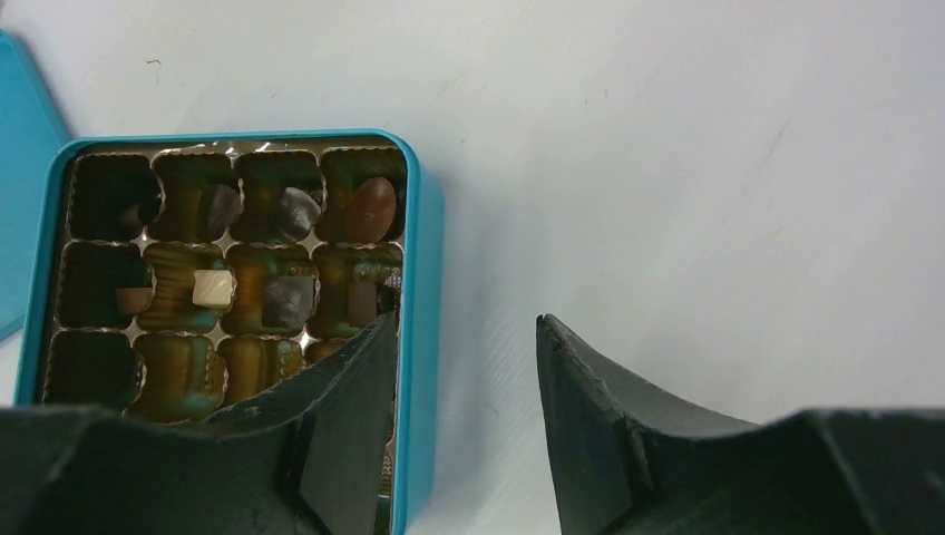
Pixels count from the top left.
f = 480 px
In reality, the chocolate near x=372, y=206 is 23 mm wide.
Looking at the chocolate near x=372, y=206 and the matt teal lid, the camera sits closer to the chocolate.
